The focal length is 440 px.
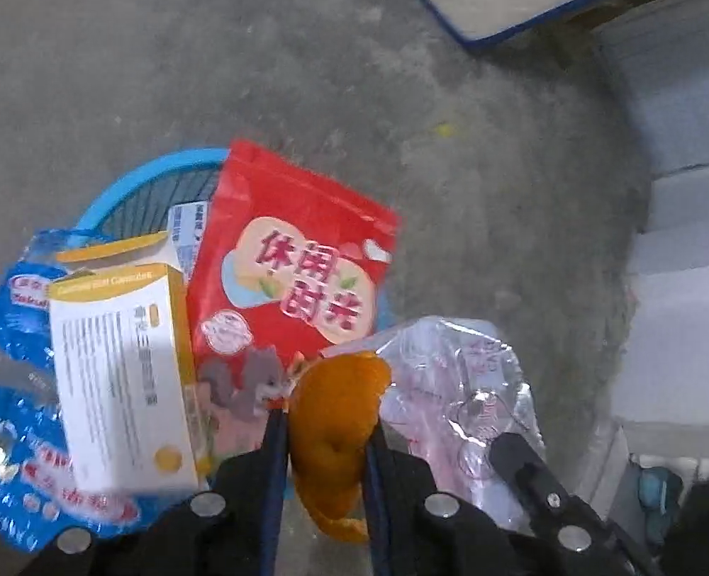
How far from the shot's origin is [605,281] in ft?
4.054

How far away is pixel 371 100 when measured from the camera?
72.2 cm

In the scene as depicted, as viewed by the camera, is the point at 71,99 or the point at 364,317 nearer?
the point at 364,317

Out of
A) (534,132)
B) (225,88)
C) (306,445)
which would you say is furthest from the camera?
(534,132)

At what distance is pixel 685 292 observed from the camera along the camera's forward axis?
4.042 feet

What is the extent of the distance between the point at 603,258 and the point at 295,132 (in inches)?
43.44

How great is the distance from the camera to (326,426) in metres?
0.111

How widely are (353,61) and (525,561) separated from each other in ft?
2.605

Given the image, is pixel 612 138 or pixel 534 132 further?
pixel 612 138

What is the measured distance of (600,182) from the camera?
4.406 feet

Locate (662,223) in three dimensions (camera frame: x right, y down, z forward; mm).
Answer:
(1386, -315, 1595)

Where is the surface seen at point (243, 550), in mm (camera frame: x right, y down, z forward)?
(-19, 48, 67)

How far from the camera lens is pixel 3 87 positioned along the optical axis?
1.202 ft

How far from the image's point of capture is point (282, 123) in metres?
0.605

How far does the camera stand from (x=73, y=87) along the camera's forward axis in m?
0.425

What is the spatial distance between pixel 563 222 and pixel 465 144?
420mm

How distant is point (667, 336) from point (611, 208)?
0.491 m

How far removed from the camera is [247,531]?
0.237ft

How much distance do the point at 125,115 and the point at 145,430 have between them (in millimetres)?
432

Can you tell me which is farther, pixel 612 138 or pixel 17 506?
pixel 612 138

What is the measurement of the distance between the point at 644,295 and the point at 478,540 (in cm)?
168.7

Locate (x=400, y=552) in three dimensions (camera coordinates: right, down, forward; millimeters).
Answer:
(9, 48, 69)

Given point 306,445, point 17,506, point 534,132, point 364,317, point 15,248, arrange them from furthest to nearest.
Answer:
point 534,132 → point 15,248 → point 364,317 → point 17,506 → point 306,445
